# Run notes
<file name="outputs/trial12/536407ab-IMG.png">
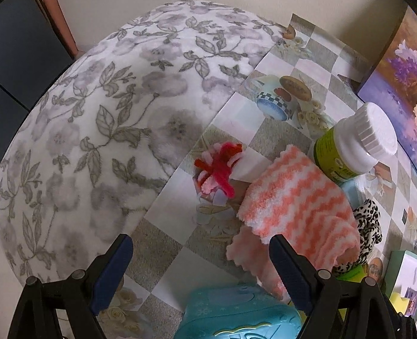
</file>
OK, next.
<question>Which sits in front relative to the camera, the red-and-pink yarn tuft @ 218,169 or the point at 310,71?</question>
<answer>the red-and-pink yarn tuft @ 218,169</answer>
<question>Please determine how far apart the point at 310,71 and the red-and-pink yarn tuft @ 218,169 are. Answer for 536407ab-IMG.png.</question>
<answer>10.2 inches</answer>
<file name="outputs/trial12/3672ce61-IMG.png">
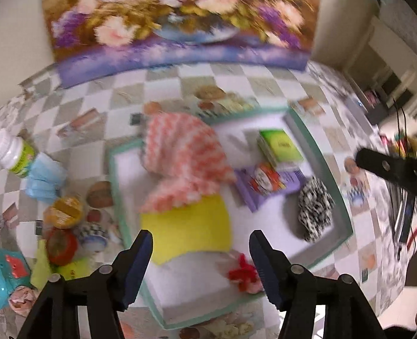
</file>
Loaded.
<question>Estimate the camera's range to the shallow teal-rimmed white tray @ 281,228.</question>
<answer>9.0 inches</answer>
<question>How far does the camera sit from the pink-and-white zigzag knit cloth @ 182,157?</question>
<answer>7.3 inches</answer>
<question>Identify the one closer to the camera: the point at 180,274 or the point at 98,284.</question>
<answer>the point at 98,284</answer>
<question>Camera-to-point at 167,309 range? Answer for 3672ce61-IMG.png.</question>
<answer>6.8 inches</answer>
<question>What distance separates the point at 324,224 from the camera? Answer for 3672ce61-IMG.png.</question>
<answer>7.9 inches</answer>
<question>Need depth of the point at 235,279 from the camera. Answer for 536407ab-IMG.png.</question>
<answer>6.2 inches</answer>
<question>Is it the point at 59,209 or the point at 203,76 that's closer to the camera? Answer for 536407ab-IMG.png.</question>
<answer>the point at 59,209</answer>
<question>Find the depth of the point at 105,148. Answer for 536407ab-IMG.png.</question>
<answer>7.6 inches</answer>
